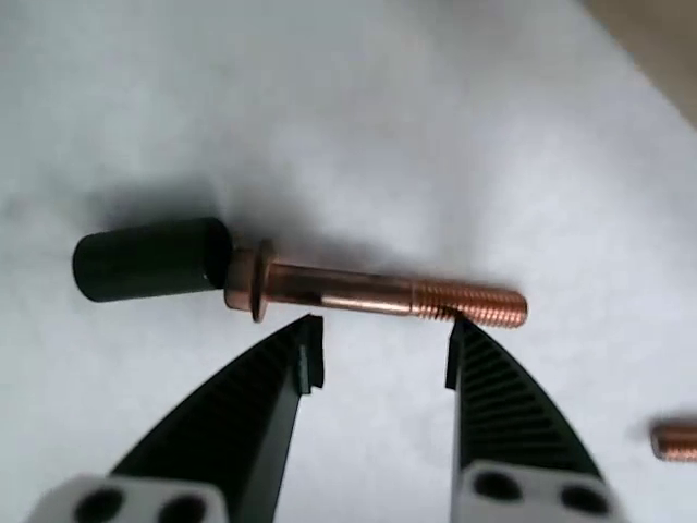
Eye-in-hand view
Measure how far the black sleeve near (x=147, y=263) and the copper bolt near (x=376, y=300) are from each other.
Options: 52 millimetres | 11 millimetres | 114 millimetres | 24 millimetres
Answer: 52 millimetres
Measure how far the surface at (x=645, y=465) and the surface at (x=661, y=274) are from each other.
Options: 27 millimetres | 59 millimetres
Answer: 59 millimetres
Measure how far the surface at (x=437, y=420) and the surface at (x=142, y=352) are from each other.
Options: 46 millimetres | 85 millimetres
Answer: 85 millimetres
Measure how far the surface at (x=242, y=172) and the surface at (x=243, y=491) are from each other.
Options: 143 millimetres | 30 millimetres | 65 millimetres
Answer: 65 millimetres
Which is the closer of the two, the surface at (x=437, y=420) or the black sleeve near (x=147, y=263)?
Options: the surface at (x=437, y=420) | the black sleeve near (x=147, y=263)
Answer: the black sleeve near (x=147, y=263)
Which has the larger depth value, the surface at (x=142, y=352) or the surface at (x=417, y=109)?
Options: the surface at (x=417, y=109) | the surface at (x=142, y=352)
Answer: the surface at (x=142, y=352)
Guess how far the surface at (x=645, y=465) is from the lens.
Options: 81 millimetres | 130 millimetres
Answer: 130 millimetres
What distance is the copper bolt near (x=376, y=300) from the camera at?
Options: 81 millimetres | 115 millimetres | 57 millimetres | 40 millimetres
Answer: 115 millimetres
